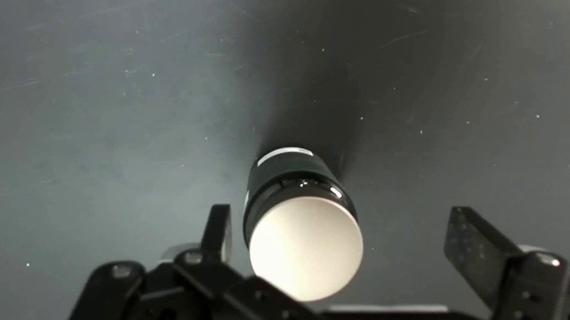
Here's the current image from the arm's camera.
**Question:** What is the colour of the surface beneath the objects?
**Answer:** Dark grey

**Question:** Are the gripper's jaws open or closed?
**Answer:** Open

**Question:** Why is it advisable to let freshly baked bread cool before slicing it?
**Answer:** Cooling allows the crumb to set, so the bread slices cleanly without becoming gummy.

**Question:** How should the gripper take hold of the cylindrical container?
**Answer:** Grip it gently around its sides

**Question:** If you measured straight from point (153, 185) to the bottle located at (291, 168) with a ruler, what would you get? A rough figure will do.
**Answer:** About 13 centimeters.

